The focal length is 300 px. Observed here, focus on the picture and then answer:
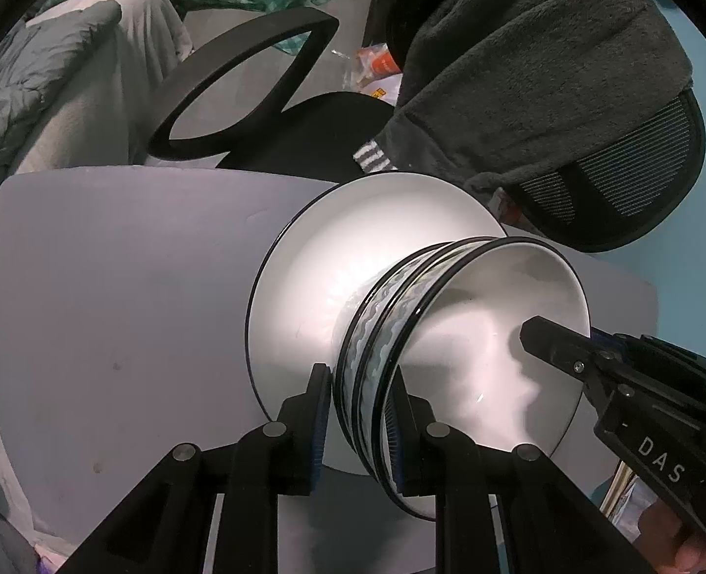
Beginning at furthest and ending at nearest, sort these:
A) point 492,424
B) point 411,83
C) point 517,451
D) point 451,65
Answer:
point 411,83, point 451,65, point 492,424, point 517,451

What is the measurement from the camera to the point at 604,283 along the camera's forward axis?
266mm

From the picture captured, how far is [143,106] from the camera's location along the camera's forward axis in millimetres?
201

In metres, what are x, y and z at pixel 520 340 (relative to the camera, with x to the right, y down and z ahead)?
(0.080, 0.025, 0.126)

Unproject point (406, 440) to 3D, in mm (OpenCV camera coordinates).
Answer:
(15, 43, 76)

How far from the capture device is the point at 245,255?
17.2 centimetres

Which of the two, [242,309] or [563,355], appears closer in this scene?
[563,355]

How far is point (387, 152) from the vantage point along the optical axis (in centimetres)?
40.5

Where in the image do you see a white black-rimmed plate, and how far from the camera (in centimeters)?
(318, 277), 14.8 centimeters

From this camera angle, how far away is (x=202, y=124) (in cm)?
73.5

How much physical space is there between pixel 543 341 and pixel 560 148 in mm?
315

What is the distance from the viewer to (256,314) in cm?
14.1

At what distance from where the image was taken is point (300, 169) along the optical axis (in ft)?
1.260

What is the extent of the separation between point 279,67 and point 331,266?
0.991 m

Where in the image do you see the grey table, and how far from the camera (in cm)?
[112,283], 14.7 cm

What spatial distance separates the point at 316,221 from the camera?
140 mm

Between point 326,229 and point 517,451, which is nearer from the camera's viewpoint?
point 517,451

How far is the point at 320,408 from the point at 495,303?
0.094 meters

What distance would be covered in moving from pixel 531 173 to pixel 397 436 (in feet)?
1.305
